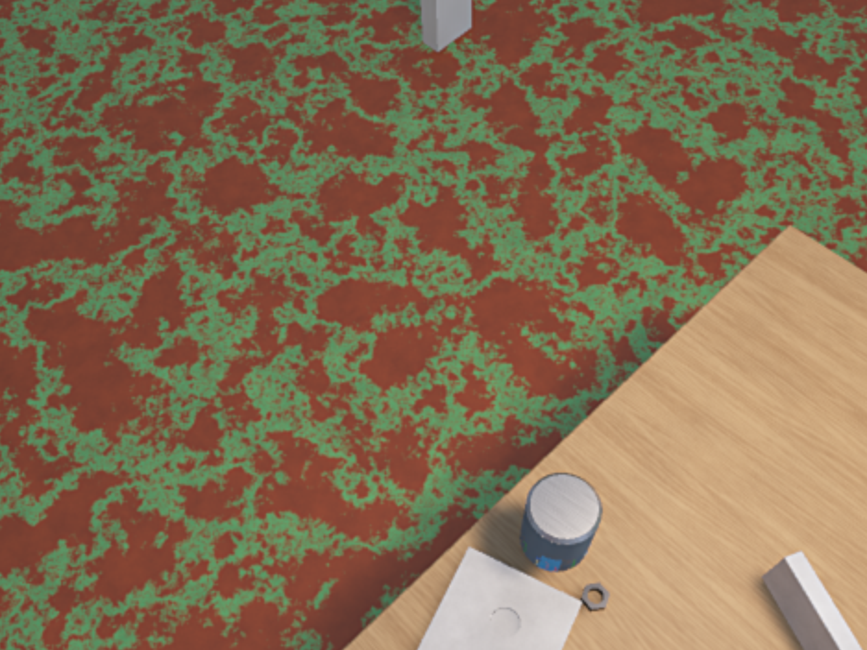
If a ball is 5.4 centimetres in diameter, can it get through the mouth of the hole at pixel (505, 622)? No.
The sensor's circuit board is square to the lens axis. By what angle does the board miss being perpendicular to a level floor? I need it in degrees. 58°.
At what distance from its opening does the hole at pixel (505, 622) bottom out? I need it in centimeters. 0.6 centimetres.
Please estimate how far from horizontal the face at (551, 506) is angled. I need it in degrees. 0°.
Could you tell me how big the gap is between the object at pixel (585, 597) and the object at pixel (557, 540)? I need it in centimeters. 2.3 centimetres.
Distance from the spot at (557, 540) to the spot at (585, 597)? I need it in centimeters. 10.6 centimetres.
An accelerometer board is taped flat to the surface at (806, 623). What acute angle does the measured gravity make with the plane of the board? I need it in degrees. 0°.
